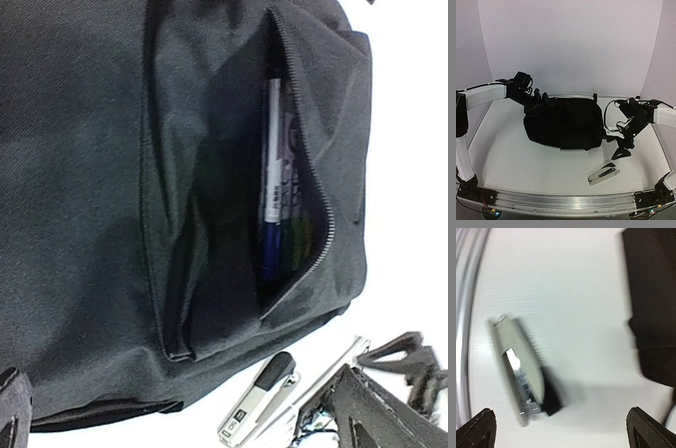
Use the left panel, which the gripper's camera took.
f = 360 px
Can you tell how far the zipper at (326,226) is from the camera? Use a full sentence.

The z-distance from the camera to the zipper at (326,226) is 166 mm.

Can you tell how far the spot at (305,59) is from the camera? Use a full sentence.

The z-distance from the camera to the spot at (305,59) is 184 mm.

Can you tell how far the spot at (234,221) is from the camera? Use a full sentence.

The z-distance from the camera to the spot at (234,221) is 221 mm.

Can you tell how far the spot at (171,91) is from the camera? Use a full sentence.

The z-distance from the camera to the spot at (171,91) is 174 mm.

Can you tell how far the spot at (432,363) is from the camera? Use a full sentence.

The z-distance from the camera to the spot at (432,363) is 324 mm.

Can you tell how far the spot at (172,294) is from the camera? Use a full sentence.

The z-distance from the camera to the spot at (172,294) is 200 mm.

